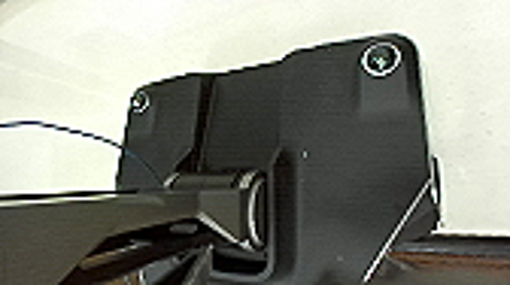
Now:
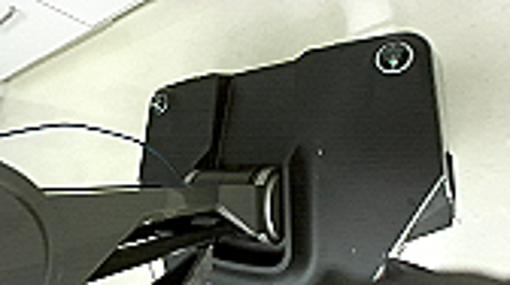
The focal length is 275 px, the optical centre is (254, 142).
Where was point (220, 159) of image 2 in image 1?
[202, 161]
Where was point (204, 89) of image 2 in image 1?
[187, 88]
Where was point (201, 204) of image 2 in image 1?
[179, 211]
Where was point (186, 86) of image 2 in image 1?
[168, 85]
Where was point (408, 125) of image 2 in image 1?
[394, 129]
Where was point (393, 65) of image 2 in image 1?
[380, 67]
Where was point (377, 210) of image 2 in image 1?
[363, 216]
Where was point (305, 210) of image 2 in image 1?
[289, 215]
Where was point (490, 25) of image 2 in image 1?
[473, 29]
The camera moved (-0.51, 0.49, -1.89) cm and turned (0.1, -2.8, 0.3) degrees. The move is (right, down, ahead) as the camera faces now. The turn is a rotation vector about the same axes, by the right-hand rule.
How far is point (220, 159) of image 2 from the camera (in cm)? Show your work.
In image 1: (202, 161)
Lens distortion: small
Without the rotation = (202, 161) rotated by (-0.1, 2.8, -0.3) degrees = (216, 162)
Disparity in x = 216 - 220 = -4 px, too small to triangulate
Depth by eye ≈ 61.5 cm
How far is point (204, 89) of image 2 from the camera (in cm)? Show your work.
In image 1: (187, 88)
Lens distortion: small
Without the rotation = (187, 88) rotated by (-0.1, 2.8, -0.3) degrees = (201, 89)
Disparity in x = 201 - 204 = -3 px, too small to triangulate
Depth by eye ≈ 65.2 cm
